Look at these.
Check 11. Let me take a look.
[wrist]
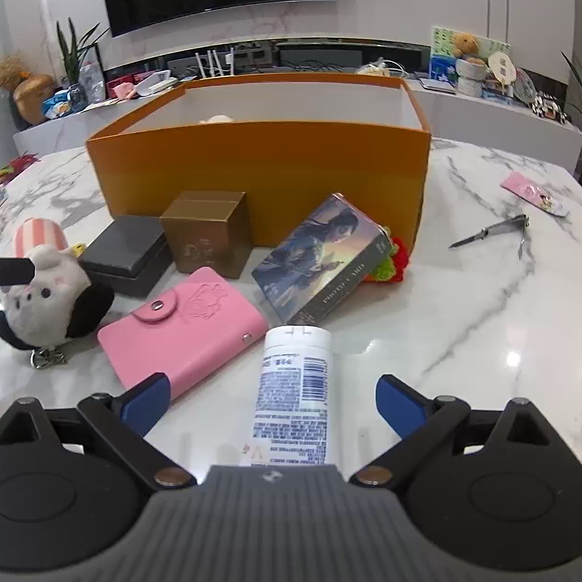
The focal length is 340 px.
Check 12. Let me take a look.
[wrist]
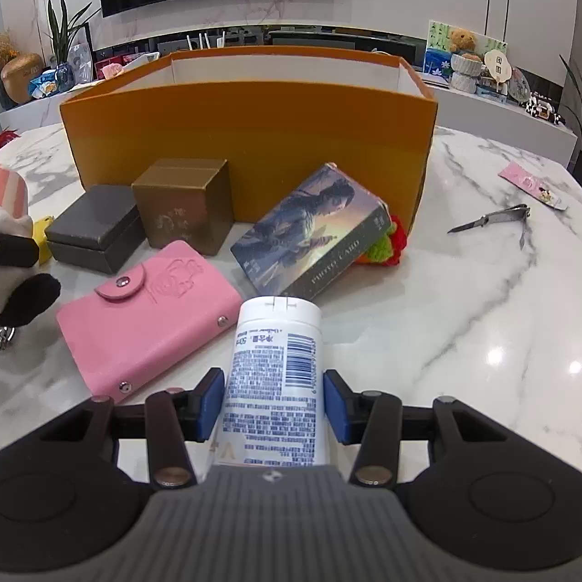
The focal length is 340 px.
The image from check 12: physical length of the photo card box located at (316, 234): 86 mm.
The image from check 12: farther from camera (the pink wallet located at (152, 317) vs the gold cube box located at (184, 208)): The gold cube box.
